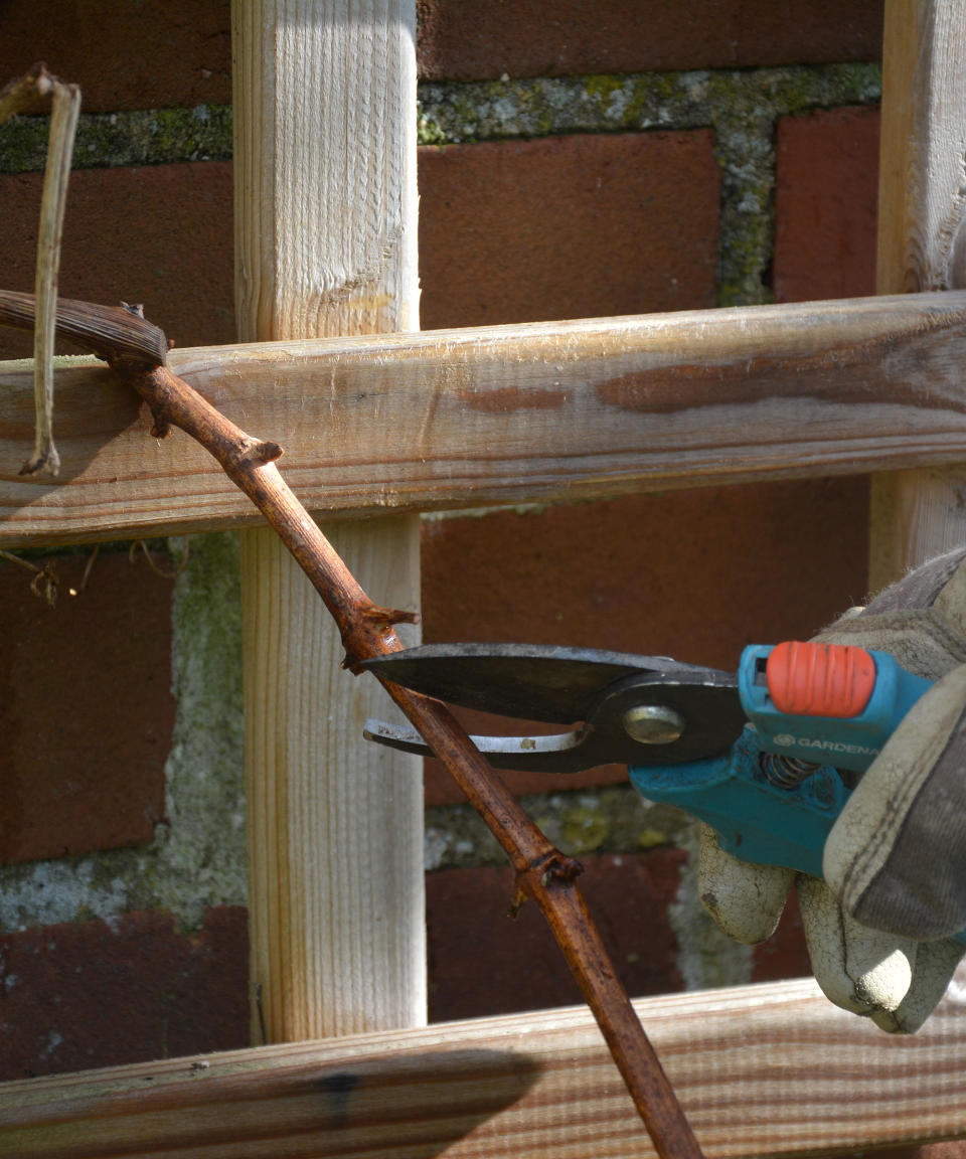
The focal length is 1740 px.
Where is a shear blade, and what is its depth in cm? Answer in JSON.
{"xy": [518, 676], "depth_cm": 36.3}
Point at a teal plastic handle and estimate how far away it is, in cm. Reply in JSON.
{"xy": [752, 805], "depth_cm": 37.8}
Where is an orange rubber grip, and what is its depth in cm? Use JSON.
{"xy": [820, 679], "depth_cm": 33.8}
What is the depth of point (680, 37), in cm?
53.8
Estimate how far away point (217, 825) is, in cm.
55.7
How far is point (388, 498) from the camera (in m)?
0.440
